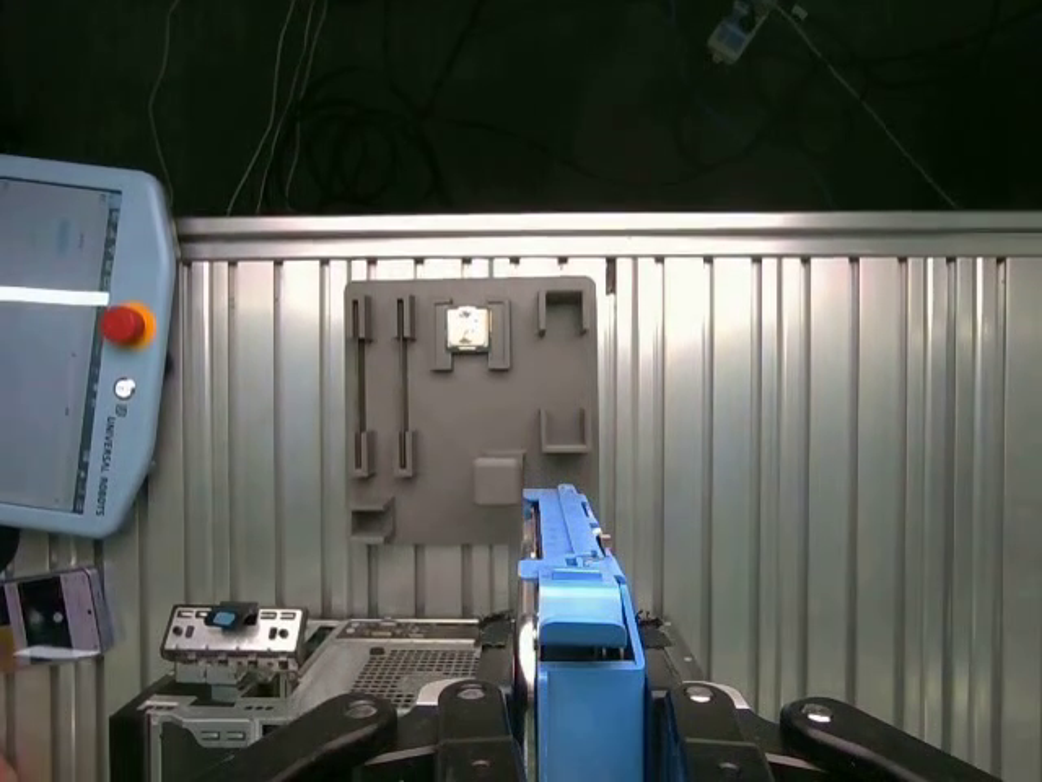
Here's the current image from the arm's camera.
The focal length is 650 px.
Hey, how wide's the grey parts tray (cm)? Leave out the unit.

21

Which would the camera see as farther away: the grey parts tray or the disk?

grey parts tray

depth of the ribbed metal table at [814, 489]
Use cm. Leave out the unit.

53

